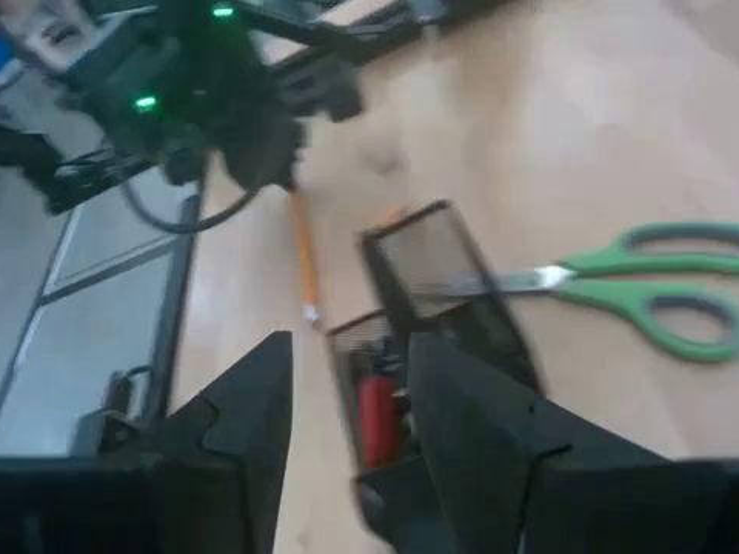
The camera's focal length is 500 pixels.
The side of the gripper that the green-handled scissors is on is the right.
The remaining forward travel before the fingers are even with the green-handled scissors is 0.16 m.
